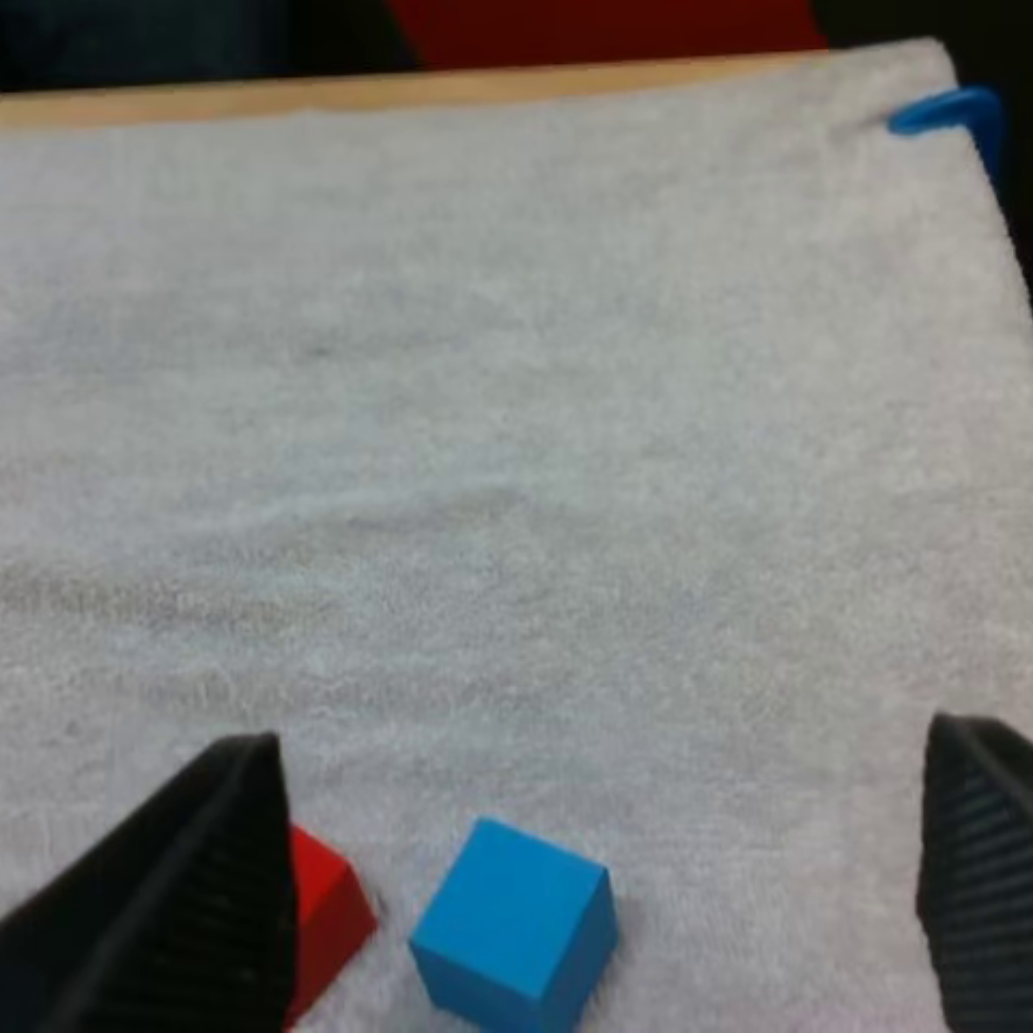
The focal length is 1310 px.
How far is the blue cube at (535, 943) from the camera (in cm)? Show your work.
Physical size ≈ 4.9 cm
Edges: (435, 896), (598, 973)
Size in pixels = √((598 − 435)² + (973 − 896)²) = 180 px
Distance from the camera = focal length × physical size / size in pixels = 1310 × 4.9 / 180 = 35.7 cm
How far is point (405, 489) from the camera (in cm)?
48.5
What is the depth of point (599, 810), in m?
0.392
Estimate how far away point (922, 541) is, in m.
0.449
